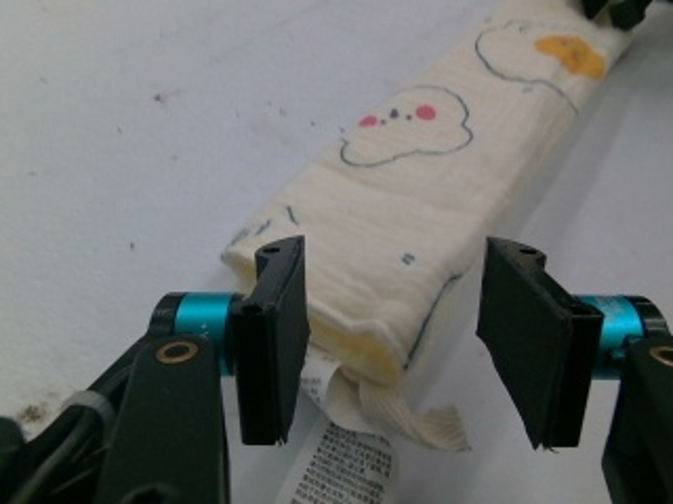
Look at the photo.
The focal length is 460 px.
Operator: How far into the scene is the spot at pixel (600, 364), counting from the camera?
Robot: 7.4 cm
Operator: What distance separates the spot at pixel (272, 421) from the camera?
Robot: 7.5 cm
Operator: Depth of the spot at pixel (200, 255) from the viewer?
Robot: 16.8 cm
Operator: Tell me the distance between the camera and the spot at pixel (636, 370).
Robot: 6.3 cm
Operator: Out of the spot at pixel (1, 316) and the spot at pixel (398, 328), which is closer in?
Robot: the spot at pixel (398, 328)
Operator: What depth would a depth sensor at the camera report for the spot at pixel (369, 429)?
Robot: 11.3 cm
Operator: how far between the spot at pixel (600, 364) and the spot at pixel (272, 421)
Robot: 5.5 cm
